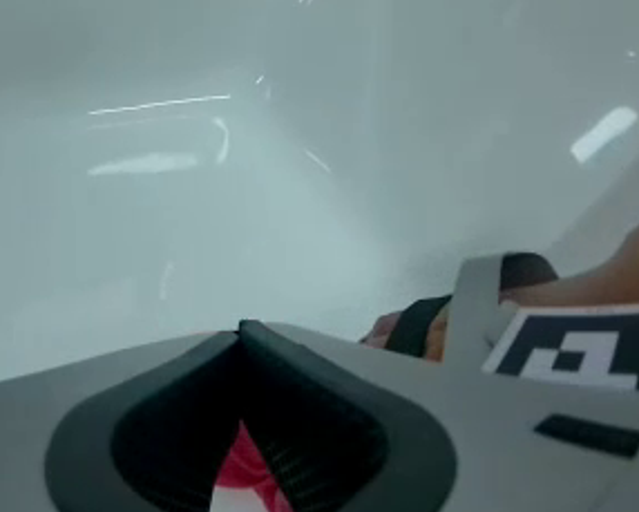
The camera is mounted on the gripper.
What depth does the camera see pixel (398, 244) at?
36.1 centimetres
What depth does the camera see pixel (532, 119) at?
28.6 centimetres
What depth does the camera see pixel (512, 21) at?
26.6 centimetres
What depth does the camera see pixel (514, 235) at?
32.2 centimetres
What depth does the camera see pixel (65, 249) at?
23.6 centimetres
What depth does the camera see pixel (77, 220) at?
24.9 centimetres
